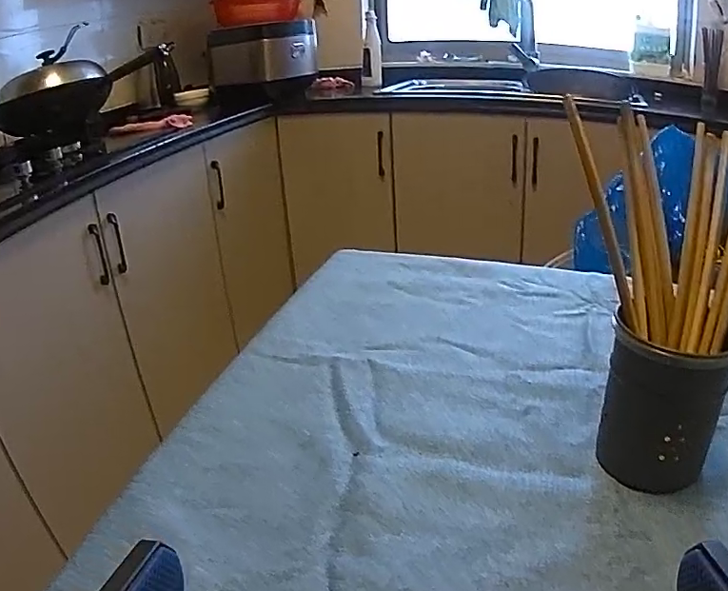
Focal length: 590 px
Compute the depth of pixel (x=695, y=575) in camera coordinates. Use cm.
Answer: Estimated at 9.2 centimeters.
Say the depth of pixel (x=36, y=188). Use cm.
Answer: Close to 98.7 centimeters.
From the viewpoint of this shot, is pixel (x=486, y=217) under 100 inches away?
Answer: Yes.
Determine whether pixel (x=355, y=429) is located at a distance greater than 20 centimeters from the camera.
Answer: Yes.
